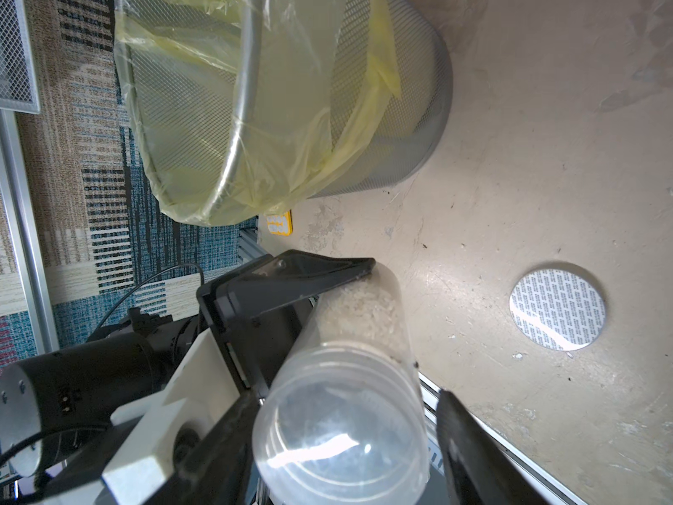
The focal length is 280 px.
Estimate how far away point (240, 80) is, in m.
0.149
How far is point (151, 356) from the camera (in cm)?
19.2
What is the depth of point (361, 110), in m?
0.222
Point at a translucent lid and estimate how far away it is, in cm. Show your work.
Pixel: (337, 434)
Edge pixels: (254, 426), (423, 426)
Span in pixels = 423 - 254 = 169 px
True span ~ 5.2 cm
Distance = focal length * true span / span in pixels = 280 * 5.2 / 169 = 8.6 cm
